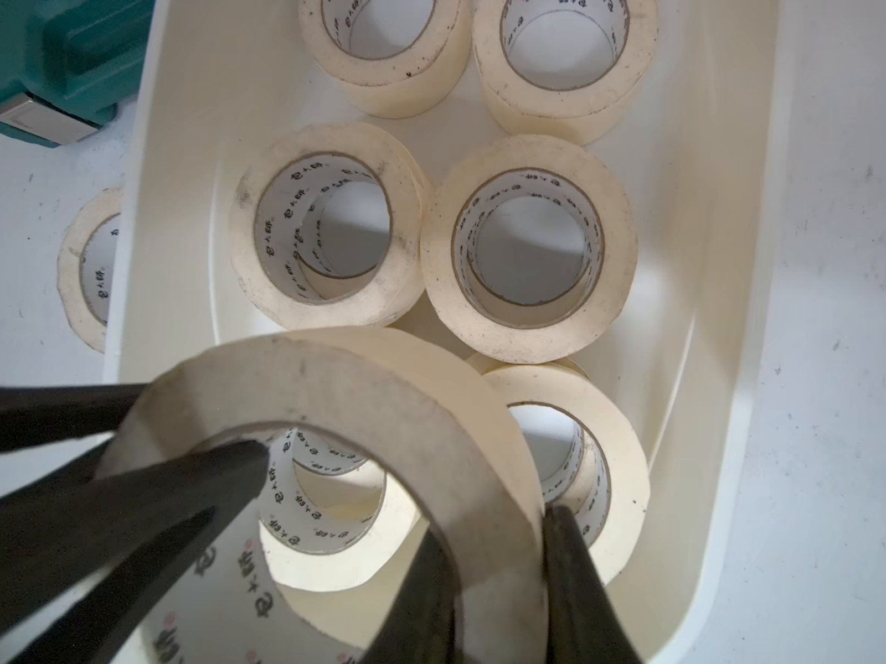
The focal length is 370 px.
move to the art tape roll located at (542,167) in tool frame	Right 2.7 cm, then up 7.0 cm, then forward 15.3 cm.
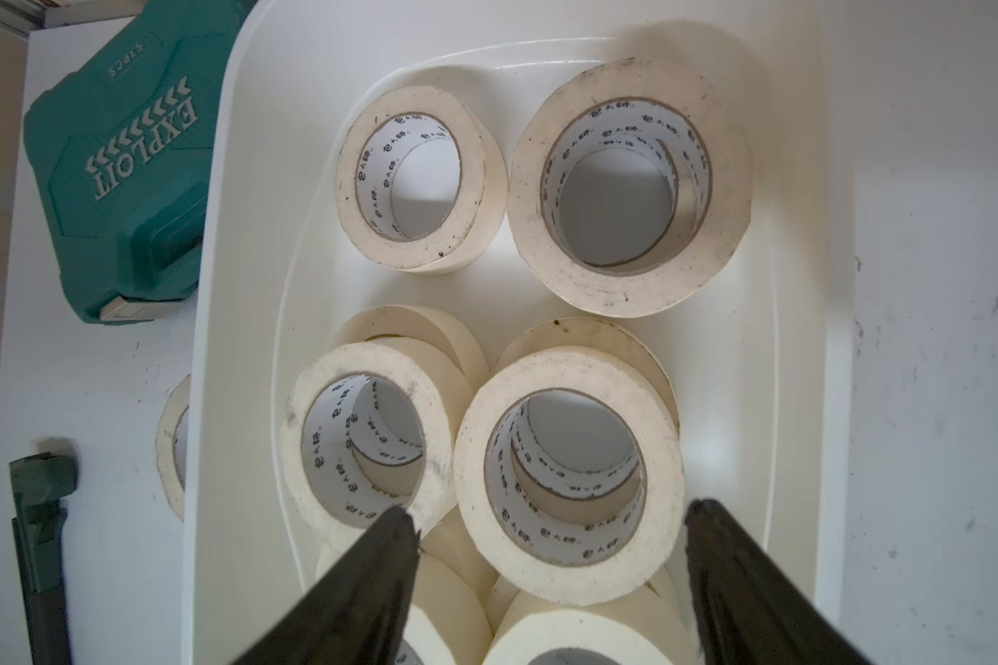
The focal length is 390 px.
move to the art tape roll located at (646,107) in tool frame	Right 5.2 cm, then up 8.3 cm, then forward 15.5 cm.
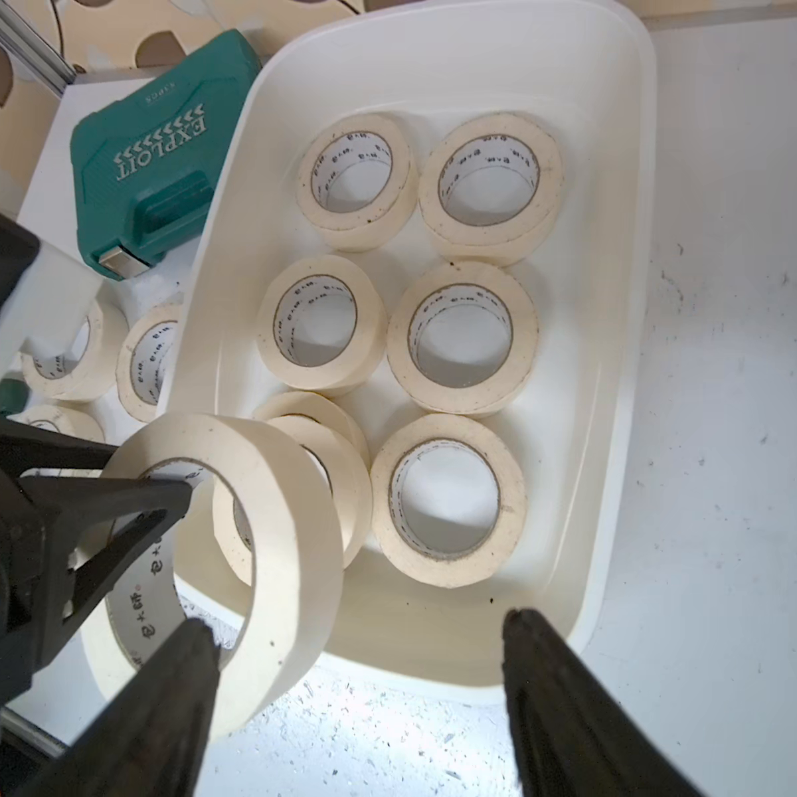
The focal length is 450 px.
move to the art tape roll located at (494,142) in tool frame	Right 12.3 cm, then up 9.5 cm, then forward 36.6 cm.
